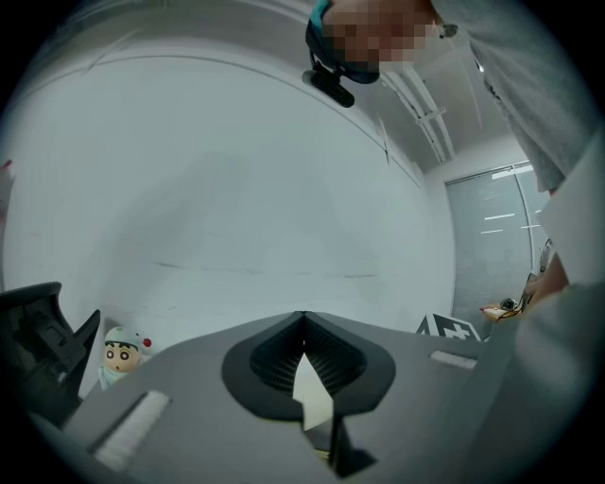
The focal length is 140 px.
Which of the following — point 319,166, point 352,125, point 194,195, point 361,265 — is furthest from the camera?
point 352,125

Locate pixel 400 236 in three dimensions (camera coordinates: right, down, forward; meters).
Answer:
(0.768, -0.056, 0.995)

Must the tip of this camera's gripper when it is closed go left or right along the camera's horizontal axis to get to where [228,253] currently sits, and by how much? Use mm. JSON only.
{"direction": "left", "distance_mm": 245}

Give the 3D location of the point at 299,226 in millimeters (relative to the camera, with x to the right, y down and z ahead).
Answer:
(-14, -69, 559)

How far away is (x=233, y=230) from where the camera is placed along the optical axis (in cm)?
43.6

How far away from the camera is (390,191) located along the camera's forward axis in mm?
976

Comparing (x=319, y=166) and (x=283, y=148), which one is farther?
(x=319, y=166)

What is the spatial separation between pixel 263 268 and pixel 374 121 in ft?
5.60

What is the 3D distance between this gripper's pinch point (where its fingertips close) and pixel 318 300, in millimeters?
505

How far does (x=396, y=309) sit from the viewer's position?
918 mm

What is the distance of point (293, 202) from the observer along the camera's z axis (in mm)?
553

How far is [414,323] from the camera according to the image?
1.13 metres

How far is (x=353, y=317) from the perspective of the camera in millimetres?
671

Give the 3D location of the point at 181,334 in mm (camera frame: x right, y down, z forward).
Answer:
(-380, 285, 323)

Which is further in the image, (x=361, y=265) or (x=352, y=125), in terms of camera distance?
(x=352, y=125)

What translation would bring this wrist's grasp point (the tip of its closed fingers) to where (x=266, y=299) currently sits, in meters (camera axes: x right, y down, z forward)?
(-0.136, 0.141, 0.362)

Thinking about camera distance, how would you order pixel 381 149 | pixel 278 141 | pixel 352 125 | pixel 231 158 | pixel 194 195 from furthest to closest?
1. pixel 381 149
2. pixel 352 125
3. pixel 278 141
4. pixel 231 158
5. pixel 194 195

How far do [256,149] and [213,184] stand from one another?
223 mm

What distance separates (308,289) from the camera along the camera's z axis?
0.56 metres

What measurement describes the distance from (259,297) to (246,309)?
2.40 inches

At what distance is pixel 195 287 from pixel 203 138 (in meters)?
0.52

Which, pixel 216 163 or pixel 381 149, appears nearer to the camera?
pixel 216 163

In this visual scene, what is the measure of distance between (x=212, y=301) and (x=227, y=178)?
1.341 feet

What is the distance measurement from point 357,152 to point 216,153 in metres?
0.82

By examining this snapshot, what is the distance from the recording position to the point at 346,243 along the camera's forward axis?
0.68m

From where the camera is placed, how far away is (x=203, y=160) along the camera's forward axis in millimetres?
389

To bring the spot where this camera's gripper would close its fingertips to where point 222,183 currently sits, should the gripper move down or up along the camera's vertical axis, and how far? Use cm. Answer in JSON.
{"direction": "up", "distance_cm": 25.6}
